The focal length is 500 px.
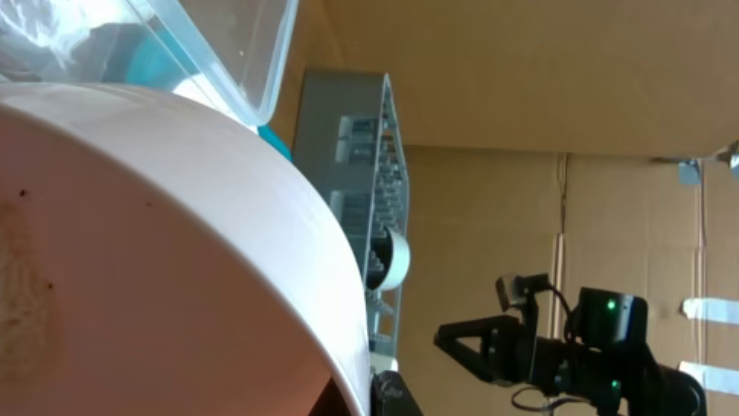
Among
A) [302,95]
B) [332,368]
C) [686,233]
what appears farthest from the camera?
[686,233]

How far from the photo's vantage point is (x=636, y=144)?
3.384 ft

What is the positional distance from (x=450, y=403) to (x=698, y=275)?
59.3 centimetres

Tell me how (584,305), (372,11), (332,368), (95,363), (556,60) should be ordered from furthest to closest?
(556,60), (372,11), (584,305), (95,363), (332,368)

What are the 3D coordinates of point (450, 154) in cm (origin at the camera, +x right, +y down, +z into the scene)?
(19.8, -13.0, 121.9)

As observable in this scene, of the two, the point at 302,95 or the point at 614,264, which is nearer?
the point at 302,95

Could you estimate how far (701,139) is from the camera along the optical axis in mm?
980

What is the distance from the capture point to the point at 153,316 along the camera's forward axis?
0.13 m

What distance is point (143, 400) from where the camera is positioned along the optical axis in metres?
0.13

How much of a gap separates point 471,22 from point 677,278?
73.4 centimetres

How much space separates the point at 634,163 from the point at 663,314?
0.33 metres

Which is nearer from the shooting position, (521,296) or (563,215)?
(521,296)

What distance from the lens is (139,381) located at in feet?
0.43

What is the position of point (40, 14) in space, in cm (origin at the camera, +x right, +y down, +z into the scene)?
(-12.4, -7.3, 18.5)

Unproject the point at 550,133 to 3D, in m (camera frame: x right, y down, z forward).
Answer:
(0.378, -0.156, 1.035)

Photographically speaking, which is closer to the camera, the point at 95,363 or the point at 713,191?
the point at 95,363

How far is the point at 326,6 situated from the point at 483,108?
1.313ft

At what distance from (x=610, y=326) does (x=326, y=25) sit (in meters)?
0.54

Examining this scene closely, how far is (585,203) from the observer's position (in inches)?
43.88

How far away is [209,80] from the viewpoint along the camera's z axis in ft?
0.59

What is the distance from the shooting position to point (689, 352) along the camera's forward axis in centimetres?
100.3

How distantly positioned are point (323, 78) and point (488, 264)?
26.92 inches

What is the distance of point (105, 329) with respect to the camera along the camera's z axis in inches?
5.09
